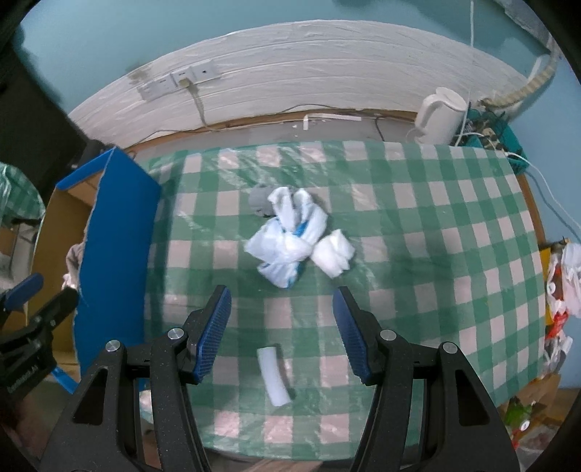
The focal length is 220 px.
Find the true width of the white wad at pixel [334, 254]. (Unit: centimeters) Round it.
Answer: approximately 4 centimeters
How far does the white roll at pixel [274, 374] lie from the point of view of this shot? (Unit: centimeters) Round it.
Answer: approximately 21 centimeters
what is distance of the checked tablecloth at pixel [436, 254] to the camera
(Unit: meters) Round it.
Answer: approximately 0.24 meters
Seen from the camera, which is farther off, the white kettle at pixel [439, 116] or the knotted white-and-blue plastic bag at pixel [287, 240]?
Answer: the white kettle
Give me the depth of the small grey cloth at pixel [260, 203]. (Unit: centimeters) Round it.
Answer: approximately 25 centimeters
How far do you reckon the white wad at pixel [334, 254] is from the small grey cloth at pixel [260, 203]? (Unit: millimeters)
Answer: approximately 100 millimeters
